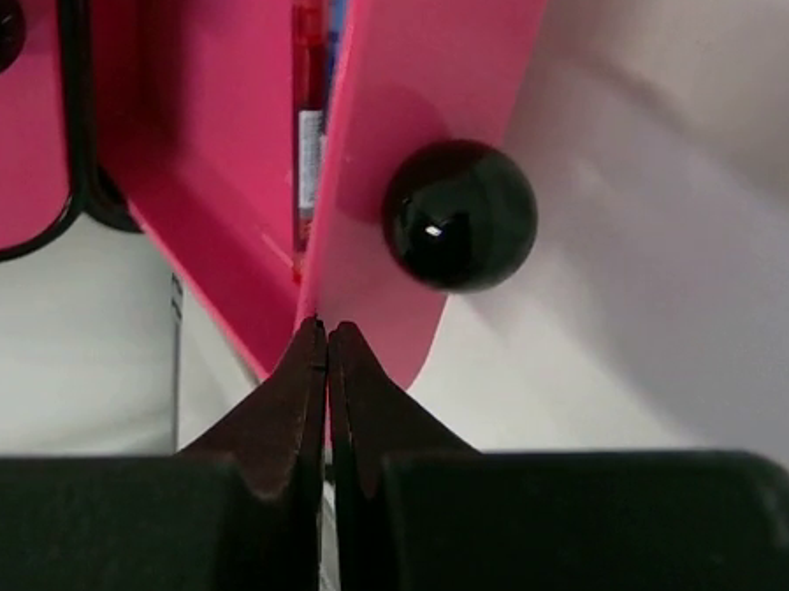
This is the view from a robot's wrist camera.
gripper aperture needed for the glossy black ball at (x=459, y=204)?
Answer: 2.9 centimetres
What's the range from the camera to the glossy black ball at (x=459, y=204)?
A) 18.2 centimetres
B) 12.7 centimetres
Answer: B
